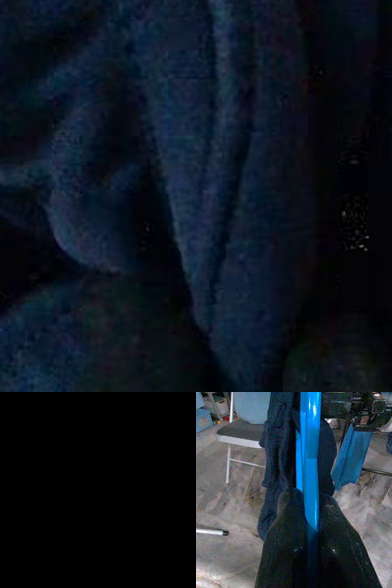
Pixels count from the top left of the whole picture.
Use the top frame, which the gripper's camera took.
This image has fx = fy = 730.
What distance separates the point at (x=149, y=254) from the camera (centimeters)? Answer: 8.0
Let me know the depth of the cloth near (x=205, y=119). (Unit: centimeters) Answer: 7.2
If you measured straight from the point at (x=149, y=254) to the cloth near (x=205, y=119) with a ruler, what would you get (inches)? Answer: 0.7
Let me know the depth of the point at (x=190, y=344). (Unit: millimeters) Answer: 70
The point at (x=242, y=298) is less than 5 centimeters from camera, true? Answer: Nope.
